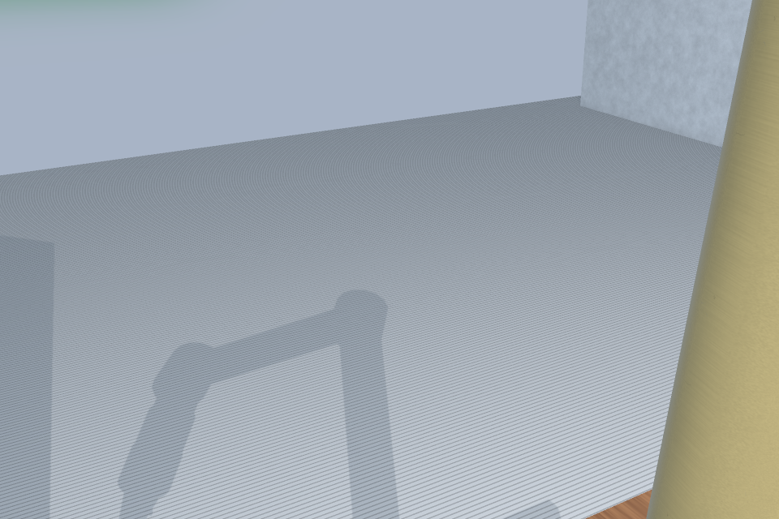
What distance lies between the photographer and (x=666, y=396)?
206.0cm

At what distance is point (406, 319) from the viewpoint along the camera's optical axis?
2480mm

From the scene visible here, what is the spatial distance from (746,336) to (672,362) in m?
2.145

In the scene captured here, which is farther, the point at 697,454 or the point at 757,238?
the point at 697,454

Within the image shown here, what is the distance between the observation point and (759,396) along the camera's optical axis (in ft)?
0.640

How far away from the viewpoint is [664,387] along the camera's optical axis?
2.100 metres

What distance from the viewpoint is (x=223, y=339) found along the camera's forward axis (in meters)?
2.374

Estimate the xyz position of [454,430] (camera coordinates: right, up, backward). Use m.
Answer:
(0.152, -0.398, -1.934)

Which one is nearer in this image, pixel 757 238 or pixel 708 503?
pixel 757 238

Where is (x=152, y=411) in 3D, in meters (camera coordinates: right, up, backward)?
(-0.579, -0.371, -2.025)

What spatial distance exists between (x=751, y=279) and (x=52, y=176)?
4148 millimetres

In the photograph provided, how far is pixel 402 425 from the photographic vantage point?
195.6cm

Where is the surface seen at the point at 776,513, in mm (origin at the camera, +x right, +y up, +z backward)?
(94, -62, -202)

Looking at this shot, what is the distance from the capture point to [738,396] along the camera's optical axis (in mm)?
199

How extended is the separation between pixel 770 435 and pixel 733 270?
4.0cm

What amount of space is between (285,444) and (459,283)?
3.328ft

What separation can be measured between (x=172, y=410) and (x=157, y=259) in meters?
1.034

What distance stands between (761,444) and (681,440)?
0.024 metres

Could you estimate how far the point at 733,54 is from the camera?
4.129m

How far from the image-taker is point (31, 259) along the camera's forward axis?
116.92 inches

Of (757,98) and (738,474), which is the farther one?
(738,474)
